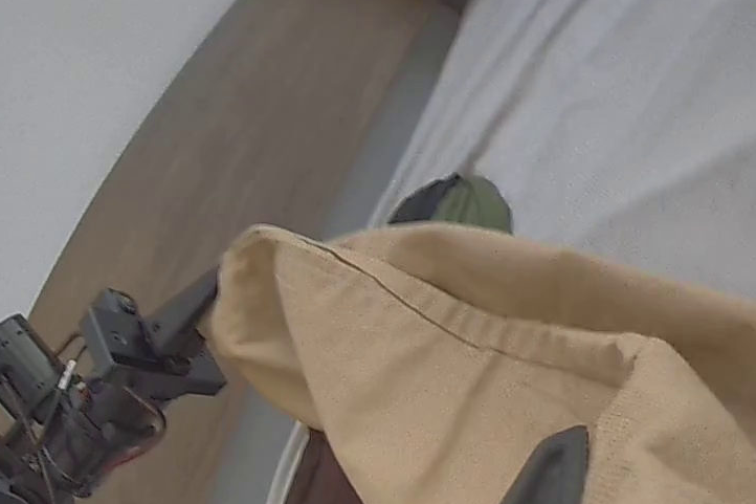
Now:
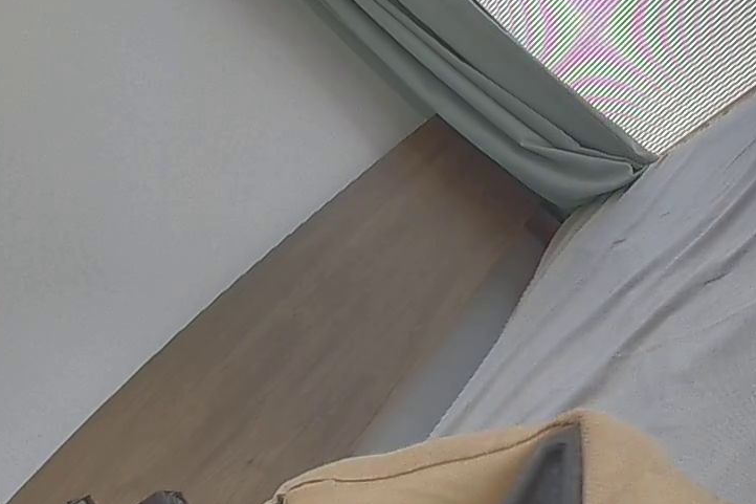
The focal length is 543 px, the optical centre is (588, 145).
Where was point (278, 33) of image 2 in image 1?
out of view
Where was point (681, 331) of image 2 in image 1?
[589, 19]
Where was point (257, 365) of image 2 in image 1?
[191, 184]
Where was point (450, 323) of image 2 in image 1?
[379, 103]
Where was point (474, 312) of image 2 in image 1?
[402, 90]
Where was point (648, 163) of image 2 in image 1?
out of view
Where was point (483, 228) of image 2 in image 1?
[396, 6]
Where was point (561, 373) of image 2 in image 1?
[484, 104]
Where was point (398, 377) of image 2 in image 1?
[336, 165]
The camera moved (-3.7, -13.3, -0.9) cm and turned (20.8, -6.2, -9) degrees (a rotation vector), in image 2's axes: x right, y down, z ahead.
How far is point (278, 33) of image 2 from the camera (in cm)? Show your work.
Match in image 1: out of view, so can't triangulate
Estimated depth ≈ 137.5 cm
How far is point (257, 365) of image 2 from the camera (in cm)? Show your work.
Match in image 1: (191, 184)
Lens distortion: too large to triangulate
Estimated depth ≈ 88.1 cm
